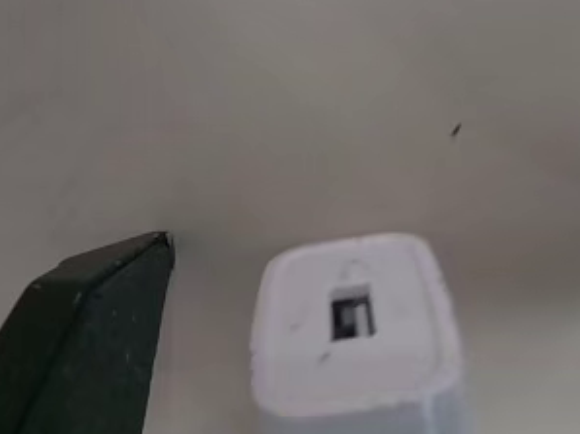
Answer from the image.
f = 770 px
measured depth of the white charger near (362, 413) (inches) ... 3.1
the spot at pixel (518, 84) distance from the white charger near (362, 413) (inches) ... 1.9
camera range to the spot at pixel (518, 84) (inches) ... 3.9
